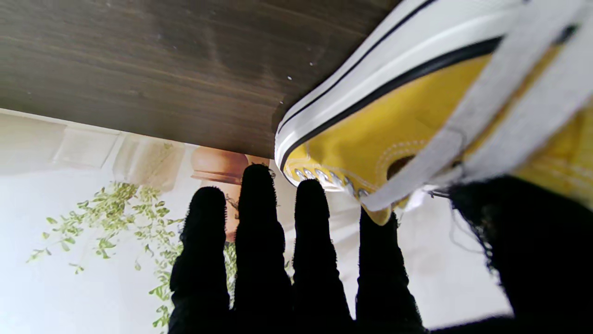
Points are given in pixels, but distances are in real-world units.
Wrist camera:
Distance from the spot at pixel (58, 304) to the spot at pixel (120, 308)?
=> roughly 56 mm
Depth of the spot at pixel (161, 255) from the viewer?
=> roughly 285 mm
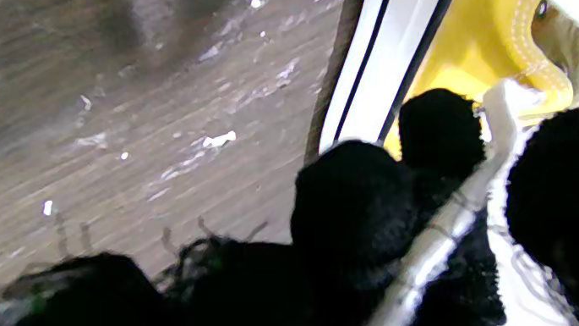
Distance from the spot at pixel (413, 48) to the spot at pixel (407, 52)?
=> roughly 3 mm
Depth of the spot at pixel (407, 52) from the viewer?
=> roughly 184 mm
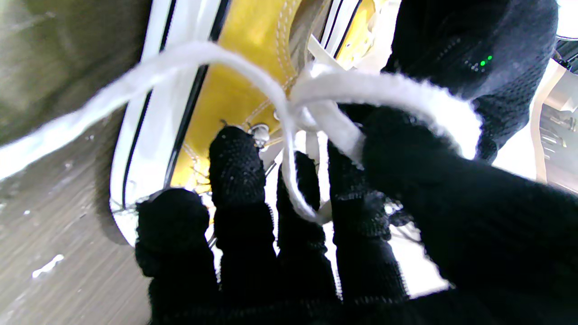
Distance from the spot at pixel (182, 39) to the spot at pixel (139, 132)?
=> roughly 49 mm
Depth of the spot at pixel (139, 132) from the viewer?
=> roughly 120 mm
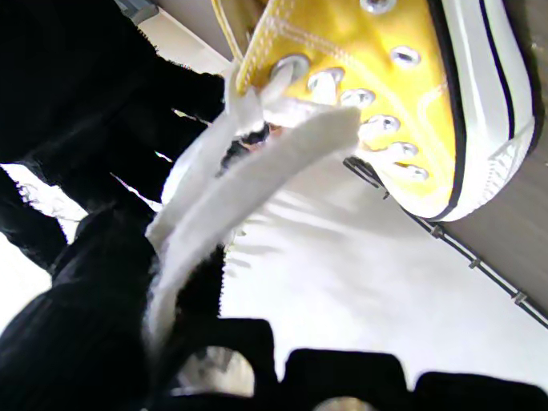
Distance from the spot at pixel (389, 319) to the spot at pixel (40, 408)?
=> roughly 415 mm
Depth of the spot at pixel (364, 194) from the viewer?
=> roughly 515 mm
